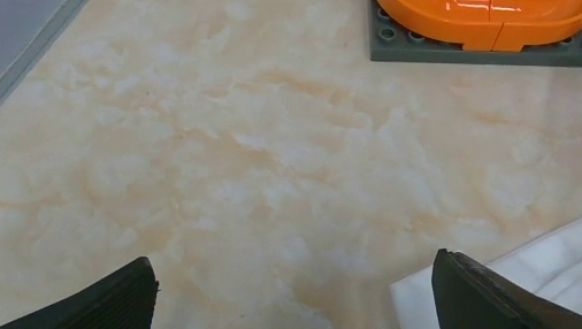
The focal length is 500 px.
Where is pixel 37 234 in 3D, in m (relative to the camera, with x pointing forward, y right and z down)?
(0.229, -0.117, 0.032)

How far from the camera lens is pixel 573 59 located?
10.71 inches

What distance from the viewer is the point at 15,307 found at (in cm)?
21.1

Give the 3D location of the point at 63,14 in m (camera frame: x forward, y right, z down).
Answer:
(0.316, -0.140, -0.092)

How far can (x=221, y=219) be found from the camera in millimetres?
232

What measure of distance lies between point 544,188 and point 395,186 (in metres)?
0.073

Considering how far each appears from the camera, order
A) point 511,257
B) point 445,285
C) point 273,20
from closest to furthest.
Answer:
1. point 445,285
2. point 511,257
3. point 273,20

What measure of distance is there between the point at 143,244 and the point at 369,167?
11.3 centimetres

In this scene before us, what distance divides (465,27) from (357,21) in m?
0.064

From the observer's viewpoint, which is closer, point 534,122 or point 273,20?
point 534,122

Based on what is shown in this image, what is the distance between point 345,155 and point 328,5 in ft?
0.352

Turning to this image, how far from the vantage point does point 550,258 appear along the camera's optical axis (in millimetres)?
218

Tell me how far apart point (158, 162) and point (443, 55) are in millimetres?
163

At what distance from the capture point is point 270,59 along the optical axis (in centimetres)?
28.4

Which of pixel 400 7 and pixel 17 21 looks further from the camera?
pixel 17 21

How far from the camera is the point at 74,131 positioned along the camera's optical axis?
260 mm

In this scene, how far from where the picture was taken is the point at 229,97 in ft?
0.885

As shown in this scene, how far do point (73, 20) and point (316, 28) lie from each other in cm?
14.5

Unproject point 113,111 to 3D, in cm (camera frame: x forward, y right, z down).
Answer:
(26.6, -9.4, -2.8)

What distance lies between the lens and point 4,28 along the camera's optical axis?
0.330 m

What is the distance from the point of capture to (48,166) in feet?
0.815

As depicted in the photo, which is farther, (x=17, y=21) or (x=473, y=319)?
(x=17, y=21)

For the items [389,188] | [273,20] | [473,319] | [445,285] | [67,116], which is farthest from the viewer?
[273,20]
